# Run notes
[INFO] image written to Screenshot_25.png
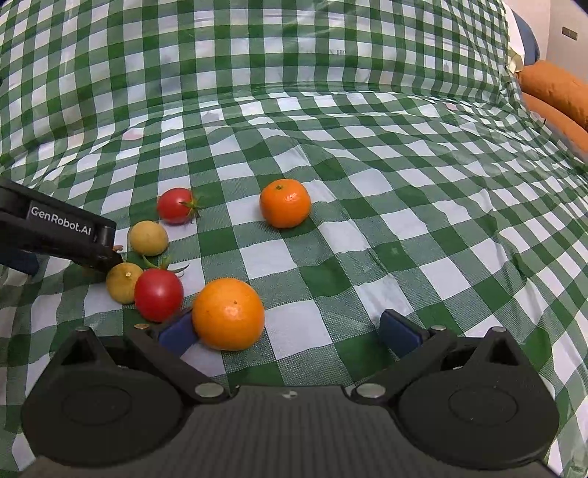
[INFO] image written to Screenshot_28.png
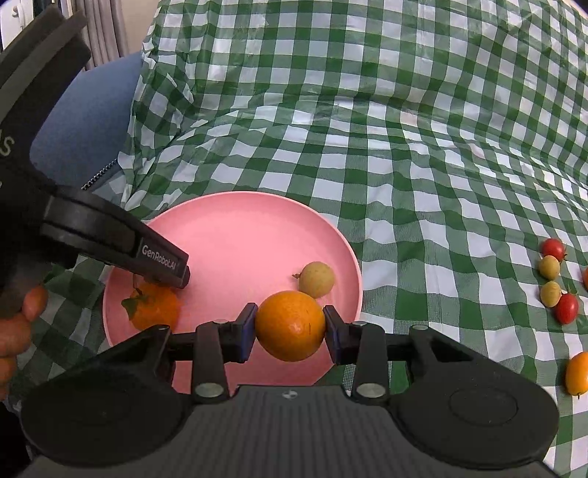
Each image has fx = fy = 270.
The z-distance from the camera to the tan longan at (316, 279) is 19.6 centimetres.
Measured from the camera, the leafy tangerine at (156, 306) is 17.1 centimetres away.
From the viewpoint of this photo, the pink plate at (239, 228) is 25.4 centimetres away.
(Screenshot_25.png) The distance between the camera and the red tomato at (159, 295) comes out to 14.2 centimetres.
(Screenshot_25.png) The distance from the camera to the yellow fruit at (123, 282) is 15.0 centimetres.
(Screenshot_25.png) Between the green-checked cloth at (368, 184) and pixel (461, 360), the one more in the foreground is pixel (461, 360).
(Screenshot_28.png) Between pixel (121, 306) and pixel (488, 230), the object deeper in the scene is pixel (488, 230).
